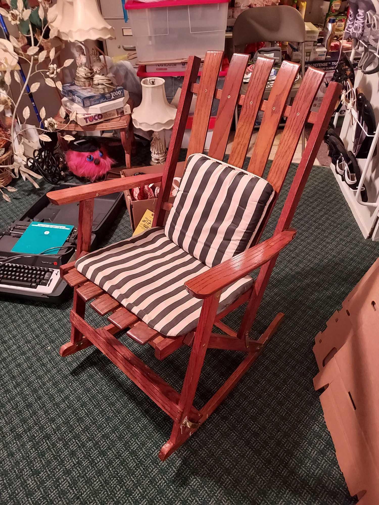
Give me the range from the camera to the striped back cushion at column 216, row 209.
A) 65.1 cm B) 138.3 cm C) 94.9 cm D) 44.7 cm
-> B)
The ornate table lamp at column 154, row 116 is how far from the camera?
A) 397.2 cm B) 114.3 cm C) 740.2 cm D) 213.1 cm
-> D)
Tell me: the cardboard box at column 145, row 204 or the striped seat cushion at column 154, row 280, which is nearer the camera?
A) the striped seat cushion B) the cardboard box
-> A)
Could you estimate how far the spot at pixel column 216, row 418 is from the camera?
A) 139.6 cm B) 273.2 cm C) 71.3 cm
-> A)
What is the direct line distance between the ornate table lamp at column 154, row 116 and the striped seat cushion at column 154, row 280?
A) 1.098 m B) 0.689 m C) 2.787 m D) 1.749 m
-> A)
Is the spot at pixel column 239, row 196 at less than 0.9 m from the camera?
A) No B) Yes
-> A)
